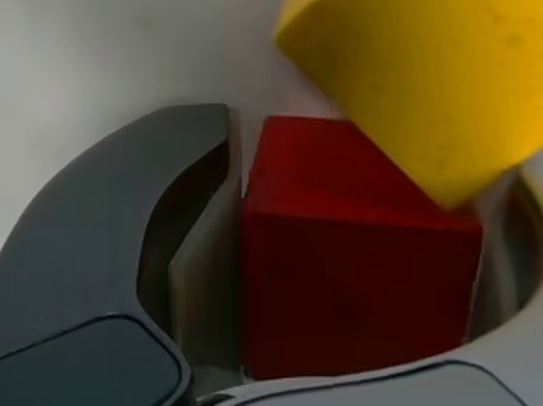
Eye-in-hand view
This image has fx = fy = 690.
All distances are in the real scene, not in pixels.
How far do you reckon pixel (389, 286) is from pixel (268, 90)?
My estimate is 4.9 centimetres.

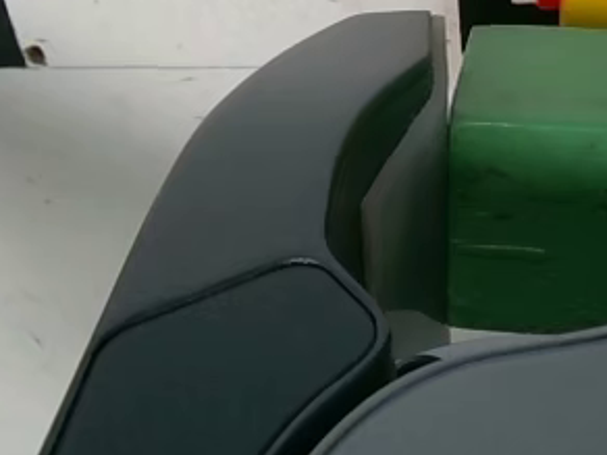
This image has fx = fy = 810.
How far do you reckon pixel (254, 50) is from pixel (17, 237)?
My estimate is 15.0 centimetres.

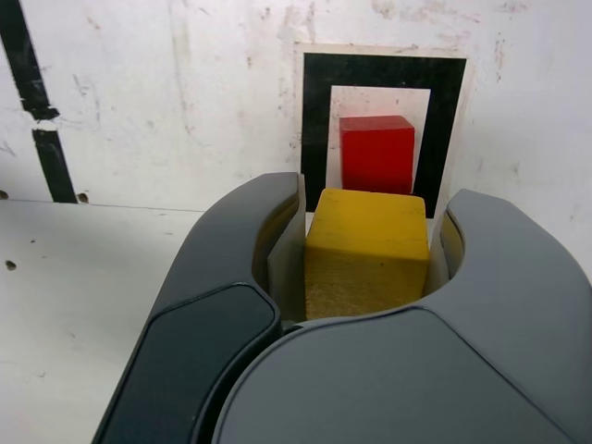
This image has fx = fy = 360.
How far do you reckon the red cube at pixel (376, 153) is from pixel (197, 191)?
My estimate is 13.2 centimetres.

